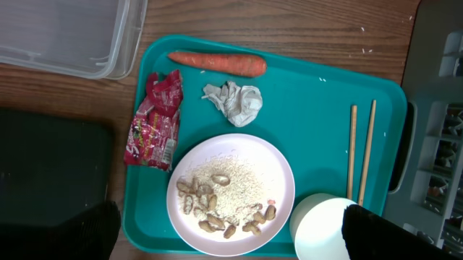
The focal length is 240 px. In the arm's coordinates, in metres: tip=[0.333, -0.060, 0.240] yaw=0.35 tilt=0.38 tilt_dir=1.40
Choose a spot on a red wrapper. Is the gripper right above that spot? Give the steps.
Red wrapper: at (153, 132)
Going straight down, the gripper lands at: (196, 132)
Error right in the image ≈ -0.057 m
Error up in the image ≈ 0.005 m
Image right, in the arm's axes = (cos(yaw), sin(yaw)) = (cos(0.35), sin(0.35)) = (0.939, 0.343)
Image up, in the arm's axes = (-sin(yaw), cos(yaw)) = (-0.343, 0.939)
Move = error right · image right + error up · image up = -0.057 · (0.939, 0.343) + 0.005 · (-0.343, 0.939) = (-0.055, -0.015) m
Target = tip + move = (0.333, -0.060) + (-0.055, -0.015) = (0.278, -0.075) m
Distance to move = √((-0.055)² + (-0.015)²) = 0.057 m
Lined up (within 0.02 m)? 0.057 ≥ 0.02, so no
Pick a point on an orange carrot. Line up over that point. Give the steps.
Orange carrot: at (247, 65)
Going straight down, the gripper lands at: (196, 132)
Error right in the image ≈ 0.063 m
Error up in the image ≈ 0.092 m
Image right, in the arm's axes = (cos(yaw), sin(yaw)) = (cos(0.35), sin(0.35)) = (0.939, 0.343)
Image up, in the arm's axes = (-sin(yaw), cos(yaw)) = (-0.343, 0.939)
Move = error right · image right + error up · image up = 0.063 · (0.939, 0.343) + 0.092 · (-0.343, 0.939) = (0.028, 0.108) m
Target = tip + move = (0.333, -0.060) + (0.028, 0.108) = (0.361, 0.048) m
Distance to move = √(0.028² + 0.108²) = 0.112 m
Lined up already (within 0.02 m)? 0.112 ≥ 0.02, so no
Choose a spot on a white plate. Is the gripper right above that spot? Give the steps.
White plate: at (244, 146)
Going straight down, the gripper lands at: (196, 132)
Error right in the image ≈ 0.067 m
Error up in the image ≈ -0.020 m
Image right, in the arm's axes = (cos(yaw), sin(yaw)) = (cos(0.35), sin(0.35)) = (0.939, 0.343)
Image up, in the arm's axes = (-sin(yaw), cos(yaw)) = (-0.343, 0.939)
Move = error right · image right + error up · image up = 0.067 · (0.939, 0.343) + (-0.020) · (-0.343, 0.939) = (0.070, 0.004) m
Target = tip + move = (0.333, -0.060) + (0.070, 0.004) = (0.403, -0.056) m
Distance to move = √(0.070² + 0.004²) = 0.070 m
Lined up (within 0.02 m)? 0.070 ≥ 0.02, so no
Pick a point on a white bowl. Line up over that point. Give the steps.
White bowl: at (315, 222)
Going straight down, the gripper lands at: (196, 132)
Error right in the image ≈ 0.192 m
Error up in the image ≈ -0.153 m
Image right, in the arm's axes = (cos(yaw), sin(yaw)) = (cos(0.35), sin(0.35)) = (0.939, 0.343)
Image up, in the arm's axes = (-sin(yaw), cos(yaw)) = (-0.343, 0.939)
Move = error right · image right + error up · image up = 0.192 · (0.939, 0.343) + (-0.153) · (-0.343, 0.939) = (0.233, -0.078) m
Target = tip + move = (0.333, -0.060) + (0.233, -0.078) = (0.566, -0.138) m
Distance to move = √(0.233² + (-0.078)²) = 0.246 m
Lined up already (within 0.02 m)? 0.246 ≥ 0.02, so no
